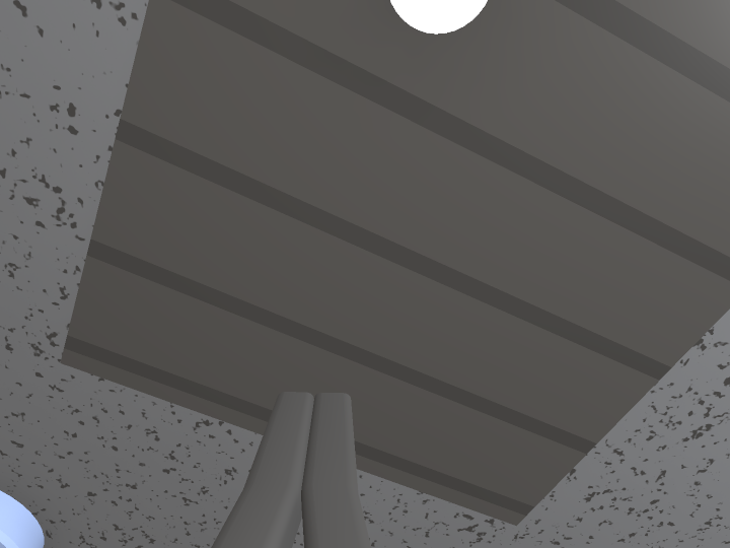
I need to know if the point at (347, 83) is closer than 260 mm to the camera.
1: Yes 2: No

1

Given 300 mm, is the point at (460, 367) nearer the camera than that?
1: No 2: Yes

2

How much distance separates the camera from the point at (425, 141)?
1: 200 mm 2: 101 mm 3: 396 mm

1

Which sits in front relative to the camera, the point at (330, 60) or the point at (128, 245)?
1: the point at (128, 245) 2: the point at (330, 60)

2

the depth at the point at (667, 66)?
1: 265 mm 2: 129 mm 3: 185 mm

3

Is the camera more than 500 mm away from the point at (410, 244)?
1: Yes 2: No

2

